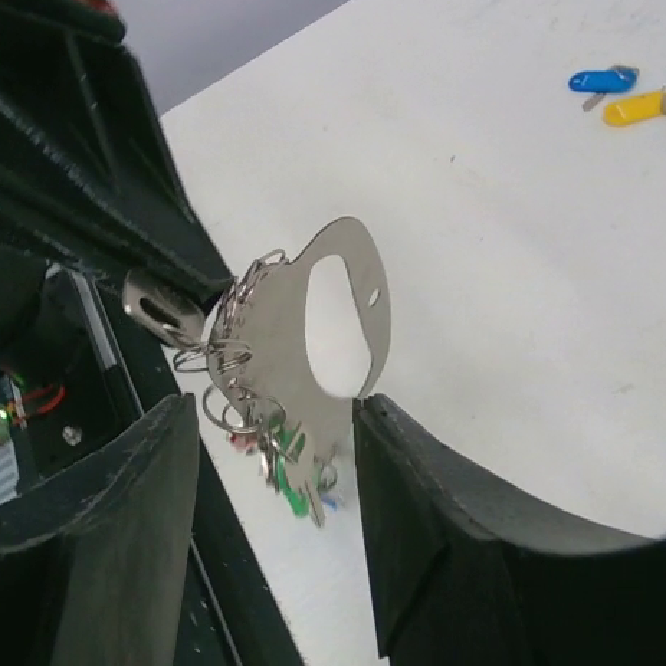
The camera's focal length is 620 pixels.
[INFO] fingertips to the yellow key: 442 mm.
